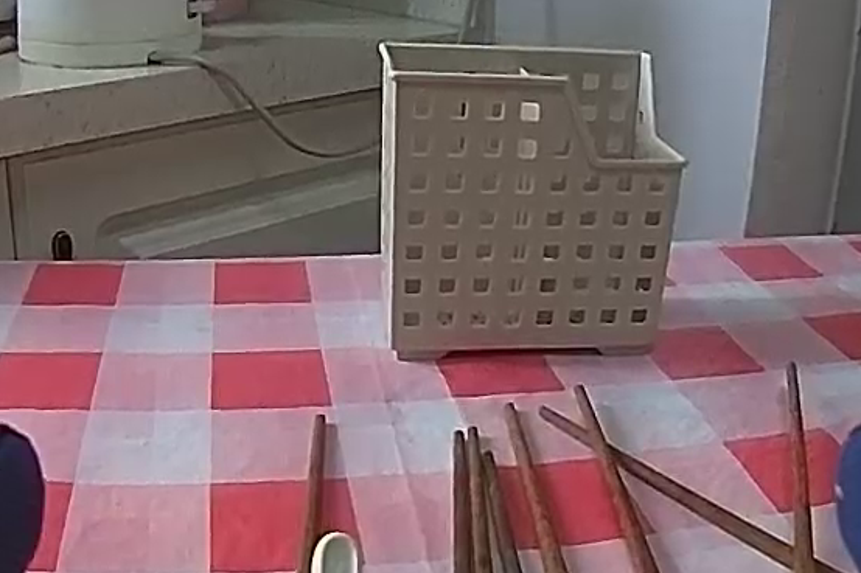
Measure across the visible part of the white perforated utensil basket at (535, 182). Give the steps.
Physical span ≈ 14.5 cm
Opposite edges: (382, 201), (678, 198)
Span in the image = √((678 - 382)² + (201 - 198)²) = 296 px
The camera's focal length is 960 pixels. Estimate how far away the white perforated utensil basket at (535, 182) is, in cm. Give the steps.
Distance from the camera = focal length × physical span / span in the image = 960 × 14.5 / 296 = 47.0 cm
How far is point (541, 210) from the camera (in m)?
0.459
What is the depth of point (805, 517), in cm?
33.7
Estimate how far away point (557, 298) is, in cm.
47.5
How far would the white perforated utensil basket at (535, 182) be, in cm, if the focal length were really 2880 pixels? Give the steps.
Distance from the camera = focal length × physical span / span in the image = 2880 × 14.5 / 296 = 141.1 cm
